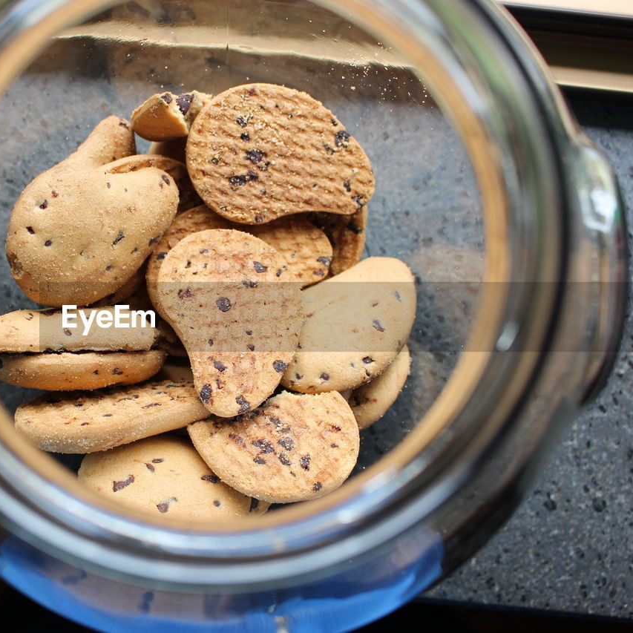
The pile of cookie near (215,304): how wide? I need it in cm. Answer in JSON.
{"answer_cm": 14.6}
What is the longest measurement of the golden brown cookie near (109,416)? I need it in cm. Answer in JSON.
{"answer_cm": 6.4}
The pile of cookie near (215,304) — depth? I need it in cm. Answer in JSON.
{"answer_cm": 37.2}
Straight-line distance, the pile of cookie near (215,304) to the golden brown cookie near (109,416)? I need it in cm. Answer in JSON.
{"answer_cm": 5.8}
